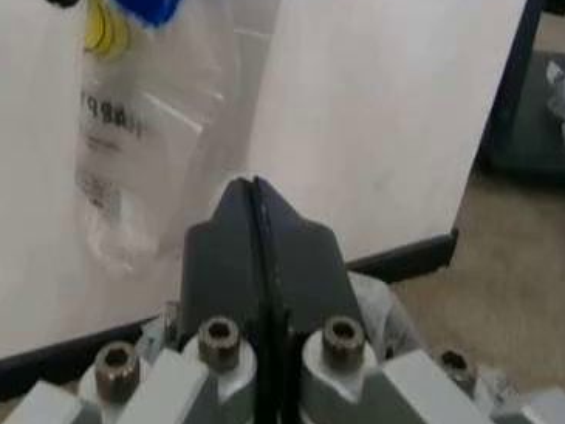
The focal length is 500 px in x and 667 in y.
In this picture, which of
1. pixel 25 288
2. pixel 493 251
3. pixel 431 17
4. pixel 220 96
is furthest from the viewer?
pixel 493 251

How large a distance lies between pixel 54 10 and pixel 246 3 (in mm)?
178

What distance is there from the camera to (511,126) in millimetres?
1113

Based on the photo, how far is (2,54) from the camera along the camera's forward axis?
1.358ft

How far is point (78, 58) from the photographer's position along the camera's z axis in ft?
1.475

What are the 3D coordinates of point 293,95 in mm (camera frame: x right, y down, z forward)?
(11, -101, 592)

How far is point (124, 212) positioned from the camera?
48.0cm

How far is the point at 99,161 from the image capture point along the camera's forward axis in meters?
0.471

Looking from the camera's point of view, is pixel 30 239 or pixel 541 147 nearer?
pixel 30 239

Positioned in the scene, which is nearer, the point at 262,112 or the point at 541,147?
the point at 262,112

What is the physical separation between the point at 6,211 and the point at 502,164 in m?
0.917

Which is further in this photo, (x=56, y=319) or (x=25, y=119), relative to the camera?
(x=56, y=319)

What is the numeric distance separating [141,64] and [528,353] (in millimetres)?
657

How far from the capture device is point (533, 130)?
43.92 inches

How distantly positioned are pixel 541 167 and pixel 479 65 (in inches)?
16.29

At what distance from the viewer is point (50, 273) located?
0.534m

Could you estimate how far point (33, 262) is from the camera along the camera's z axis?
51.7cm

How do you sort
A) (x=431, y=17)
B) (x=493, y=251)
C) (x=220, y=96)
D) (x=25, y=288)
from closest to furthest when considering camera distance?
(x=220, y=96) → (x=25, y=288) → (x=431, y=17) → (x=493, y=251)

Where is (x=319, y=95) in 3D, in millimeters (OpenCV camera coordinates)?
(42, -103, 611)

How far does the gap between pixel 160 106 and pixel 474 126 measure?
0.510 meters

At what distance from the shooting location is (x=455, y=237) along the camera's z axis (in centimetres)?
87.9

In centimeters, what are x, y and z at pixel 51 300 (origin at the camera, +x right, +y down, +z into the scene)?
(-26.6, 7.8, 55.0)

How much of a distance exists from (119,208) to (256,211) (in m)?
0.388
